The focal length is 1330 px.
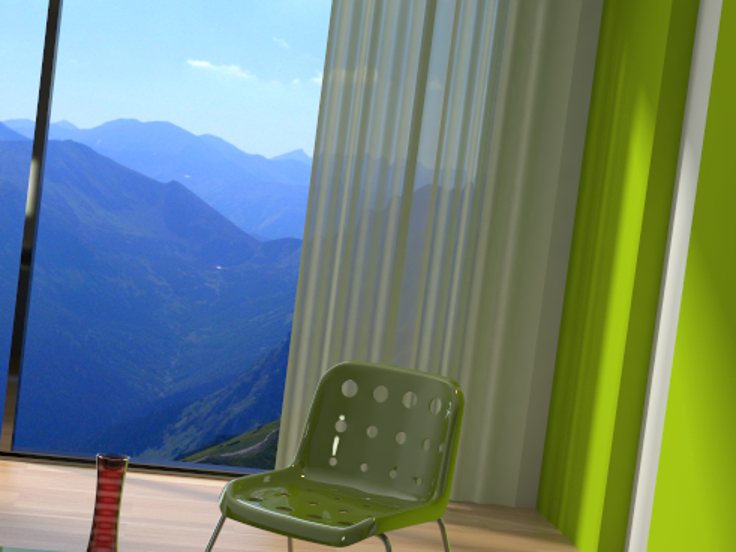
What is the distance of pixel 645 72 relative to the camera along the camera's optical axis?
493 centimetres

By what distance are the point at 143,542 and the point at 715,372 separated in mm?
1936

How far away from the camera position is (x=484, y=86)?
17.8 ft

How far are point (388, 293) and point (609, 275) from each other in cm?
91

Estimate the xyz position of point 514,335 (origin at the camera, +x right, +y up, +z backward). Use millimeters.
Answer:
(613, -247, -5516)

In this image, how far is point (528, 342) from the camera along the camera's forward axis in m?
5.51

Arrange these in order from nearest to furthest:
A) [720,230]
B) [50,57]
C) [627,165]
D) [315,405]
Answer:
[315,405]
[720,230]
[627,165]
[50,57]

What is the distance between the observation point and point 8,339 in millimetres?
11416

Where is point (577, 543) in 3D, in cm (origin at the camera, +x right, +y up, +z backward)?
(81, -103, -505)

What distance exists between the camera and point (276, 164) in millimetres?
11621

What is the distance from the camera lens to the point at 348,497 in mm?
3564

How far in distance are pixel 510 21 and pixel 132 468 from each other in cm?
239

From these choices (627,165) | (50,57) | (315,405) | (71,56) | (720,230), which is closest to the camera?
(315,405)

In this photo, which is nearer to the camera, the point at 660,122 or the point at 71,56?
the point at 660,122

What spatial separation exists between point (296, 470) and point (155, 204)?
8164 mm

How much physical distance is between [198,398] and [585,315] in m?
6.86

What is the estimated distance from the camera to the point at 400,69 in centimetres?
541

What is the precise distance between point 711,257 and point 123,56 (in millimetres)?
8211

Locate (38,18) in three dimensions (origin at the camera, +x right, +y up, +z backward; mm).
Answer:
(-2751, 2147, -11277)

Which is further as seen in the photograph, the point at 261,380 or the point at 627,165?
the point at 261,380

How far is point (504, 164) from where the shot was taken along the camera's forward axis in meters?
5.46

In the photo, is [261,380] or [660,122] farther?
[261,380]

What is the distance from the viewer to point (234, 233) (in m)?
11.6
